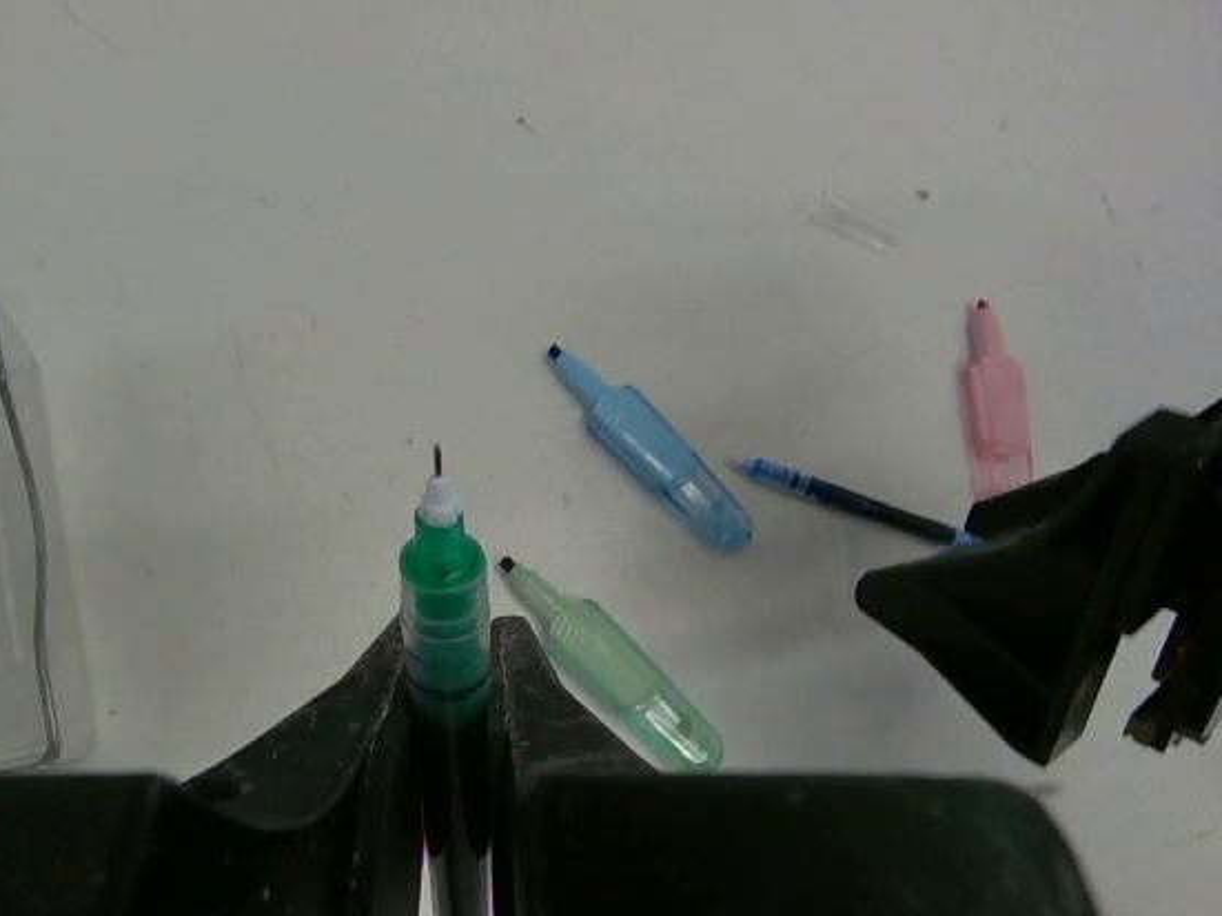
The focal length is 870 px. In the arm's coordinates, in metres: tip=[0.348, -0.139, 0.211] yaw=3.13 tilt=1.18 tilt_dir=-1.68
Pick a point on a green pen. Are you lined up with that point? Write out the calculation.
Green pen: pixel (444, 577)
Going straight down, the gripper lands at: (373, 717)
Offset right in the picture ≈ -0.013 m, ignoring height (the point only appears right of the landing spot because of the viewpoint)
Offset up in the picture ≈ -0.004 m
Picture right, in the arm's axes = (cos(yaw), sin(yaw)) = (cos(3.13), sin(3.13)) = (-1.000, 0.012)
Picture up, in the arm's axes = (-sin(yaw), cos(yaw)) = (-0.012, -1.000)
Move = offset right × picture right + offset up × picture up = -0.013 × (-1.000, 0.012) + (-0.004) × (-0.012, -1.000) = (0.013, 0.004) m
Target = tip + move = (0.348, -0.139) + (0.013, 0.004) = (0.361, -0.135) m
Distance to move = √(0.013² + 0.004²) = 0.014 m
Lined up (within 0.02 m)? 0.014 < 0.02, so yes
